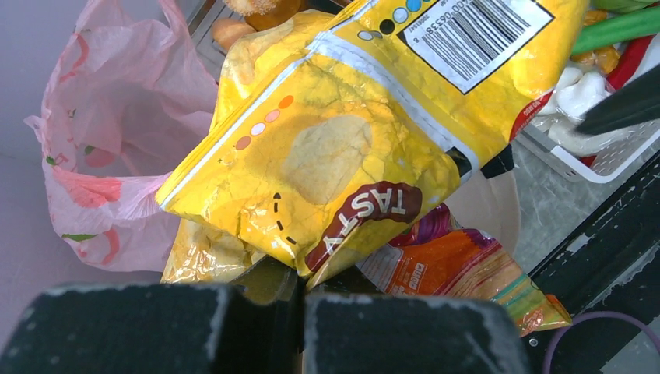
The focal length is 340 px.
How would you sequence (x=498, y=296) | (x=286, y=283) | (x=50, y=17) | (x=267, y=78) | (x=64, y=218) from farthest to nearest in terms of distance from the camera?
(x=50, y=17), (x=64, y=218), (x=498, y=296), (x=267, y=78), (x=286, y=283)

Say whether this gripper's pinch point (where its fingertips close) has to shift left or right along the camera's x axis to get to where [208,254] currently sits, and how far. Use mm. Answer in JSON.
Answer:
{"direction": "left", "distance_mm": 37}

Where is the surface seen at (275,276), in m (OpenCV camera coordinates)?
(-0.014, 0.022, 0.086)

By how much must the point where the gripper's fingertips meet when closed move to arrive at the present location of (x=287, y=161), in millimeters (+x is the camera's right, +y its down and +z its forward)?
(-6, -26, -50)

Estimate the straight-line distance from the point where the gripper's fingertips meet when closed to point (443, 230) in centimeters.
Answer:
5.9

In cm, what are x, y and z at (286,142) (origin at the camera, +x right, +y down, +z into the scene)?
(-1.3, -1.4, 10.3)

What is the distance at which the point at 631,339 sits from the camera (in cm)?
39.9

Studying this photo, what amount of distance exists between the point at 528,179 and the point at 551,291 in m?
0.148

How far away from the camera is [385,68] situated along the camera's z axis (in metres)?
0.111

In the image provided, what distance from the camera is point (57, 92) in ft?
1.215

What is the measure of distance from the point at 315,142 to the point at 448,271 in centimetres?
9.4

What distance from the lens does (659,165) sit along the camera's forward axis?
0.415 metres

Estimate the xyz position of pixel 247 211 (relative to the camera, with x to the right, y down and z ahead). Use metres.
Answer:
(-0.023, 0.006, 0.095)

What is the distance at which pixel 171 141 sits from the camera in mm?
600

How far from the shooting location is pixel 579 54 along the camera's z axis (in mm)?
420

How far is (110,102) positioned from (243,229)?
1.892 ft

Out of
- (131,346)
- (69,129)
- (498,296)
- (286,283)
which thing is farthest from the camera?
(69,129)

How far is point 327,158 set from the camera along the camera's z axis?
0.097 meters

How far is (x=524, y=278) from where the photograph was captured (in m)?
0.149

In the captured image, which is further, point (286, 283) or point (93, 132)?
point (93, 132)

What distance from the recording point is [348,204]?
0.285 ft

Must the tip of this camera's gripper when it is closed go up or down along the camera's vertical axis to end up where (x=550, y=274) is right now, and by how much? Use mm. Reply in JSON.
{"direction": "down", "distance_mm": 93}

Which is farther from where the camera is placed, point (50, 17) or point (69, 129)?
point (50, 17)

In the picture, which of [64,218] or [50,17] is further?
[50,17]

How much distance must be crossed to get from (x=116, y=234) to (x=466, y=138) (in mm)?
428

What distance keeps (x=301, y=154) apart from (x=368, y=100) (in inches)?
1.03

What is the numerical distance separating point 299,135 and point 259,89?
2.9 cm
